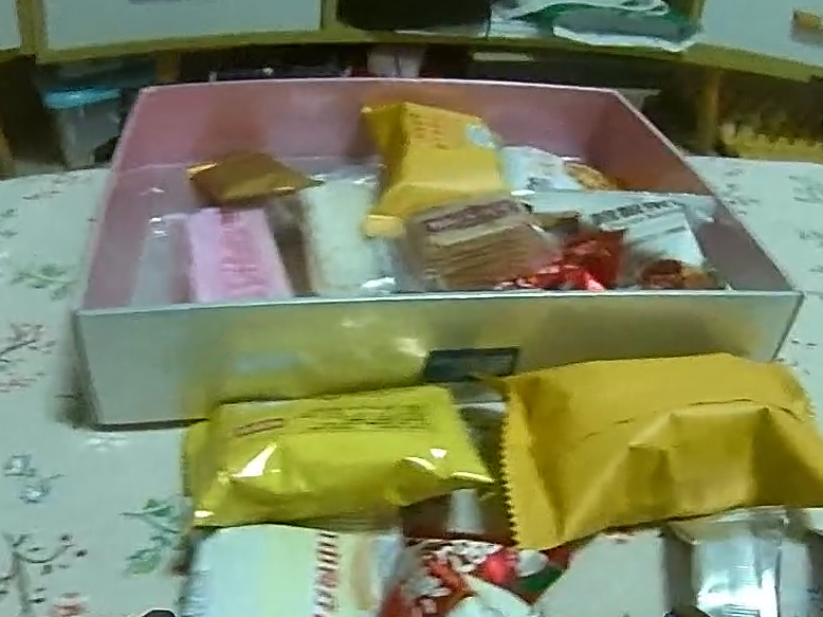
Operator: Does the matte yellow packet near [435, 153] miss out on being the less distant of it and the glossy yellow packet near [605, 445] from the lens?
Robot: yes
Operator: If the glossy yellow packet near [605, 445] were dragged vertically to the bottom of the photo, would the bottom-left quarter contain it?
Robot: no
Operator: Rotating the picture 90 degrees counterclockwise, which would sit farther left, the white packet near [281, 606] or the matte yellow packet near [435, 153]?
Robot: the matte yellow packet
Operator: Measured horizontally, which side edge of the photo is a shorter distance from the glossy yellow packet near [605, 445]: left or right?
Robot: right
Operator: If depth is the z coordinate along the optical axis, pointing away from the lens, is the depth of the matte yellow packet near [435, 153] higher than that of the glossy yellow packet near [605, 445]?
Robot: yes
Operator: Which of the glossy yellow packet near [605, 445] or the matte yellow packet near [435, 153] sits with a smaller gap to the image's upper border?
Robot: the matte yellow packet
